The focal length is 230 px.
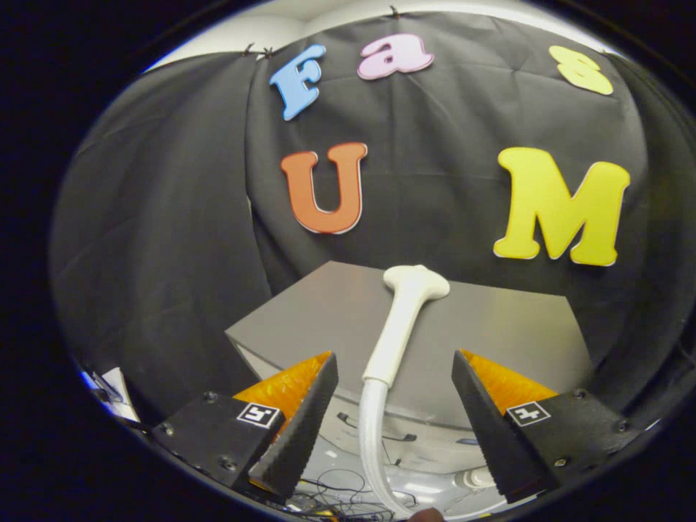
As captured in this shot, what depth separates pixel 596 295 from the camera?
35.9 cm

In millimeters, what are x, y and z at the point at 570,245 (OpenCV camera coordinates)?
(528, -48, 371)

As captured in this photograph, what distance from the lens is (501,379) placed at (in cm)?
8.8

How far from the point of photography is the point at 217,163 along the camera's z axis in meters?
0.609

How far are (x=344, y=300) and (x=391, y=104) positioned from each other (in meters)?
0.552

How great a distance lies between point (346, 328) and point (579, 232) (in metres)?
0.578

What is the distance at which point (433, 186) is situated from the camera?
0.515 meters

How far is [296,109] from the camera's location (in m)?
0.575

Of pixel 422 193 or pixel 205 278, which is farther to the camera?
pixel 205 278

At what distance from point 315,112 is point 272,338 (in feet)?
2.237

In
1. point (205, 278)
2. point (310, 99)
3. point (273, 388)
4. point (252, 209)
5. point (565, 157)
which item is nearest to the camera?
point (273, 388)

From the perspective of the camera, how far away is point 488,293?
1.114 feet

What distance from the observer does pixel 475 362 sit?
114 mm

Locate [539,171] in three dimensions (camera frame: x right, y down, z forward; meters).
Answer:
(0.416, -0.243, 0.354)

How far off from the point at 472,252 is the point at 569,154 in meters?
0.408

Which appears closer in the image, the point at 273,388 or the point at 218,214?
the point at 273,388

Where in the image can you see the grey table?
(507, 327)

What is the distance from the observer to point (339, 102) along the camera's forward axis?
0.517 m
